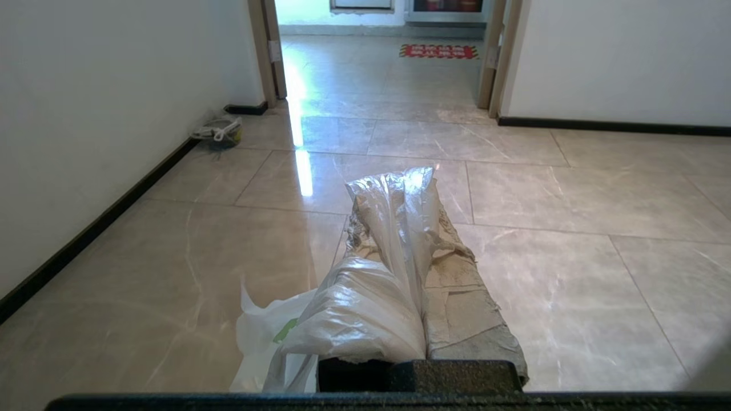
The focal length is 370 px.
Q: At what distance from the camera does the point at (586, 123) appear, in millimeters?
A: 1733 millimeters
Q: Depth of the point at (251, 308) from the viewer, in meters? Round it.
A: 0.93 meters
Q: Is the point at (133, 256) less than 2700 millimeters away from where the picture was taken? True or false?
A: true
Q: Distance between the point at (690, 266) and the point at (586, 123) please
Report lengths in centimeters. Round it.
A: 91 centimeters
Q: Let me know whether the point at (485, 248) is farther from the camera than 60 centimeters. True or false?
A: true
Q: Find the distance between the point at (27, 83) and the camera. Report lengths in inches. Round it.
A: 37 inches
